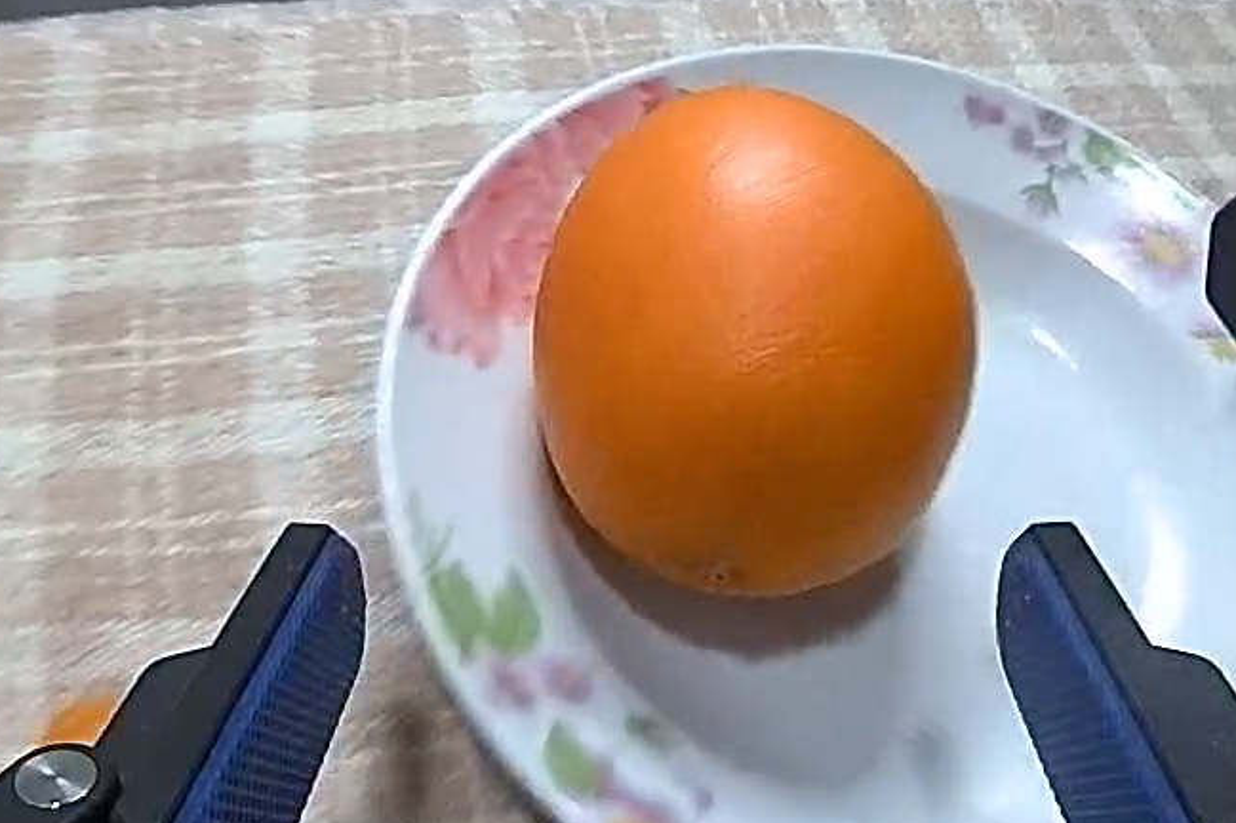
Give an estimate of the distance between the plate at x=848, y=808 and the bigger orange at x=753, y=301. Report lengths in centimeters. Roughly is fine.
About 7 cm, straight-line.

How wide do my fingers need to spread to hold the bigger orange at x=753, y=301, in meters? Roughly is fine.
Somewhere near 0.06 m.

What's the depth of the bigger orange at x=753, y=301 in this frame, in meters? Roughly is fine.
That's 0.15 m.

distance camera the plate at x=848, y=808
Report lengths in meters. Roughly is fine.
About 0.15 m.

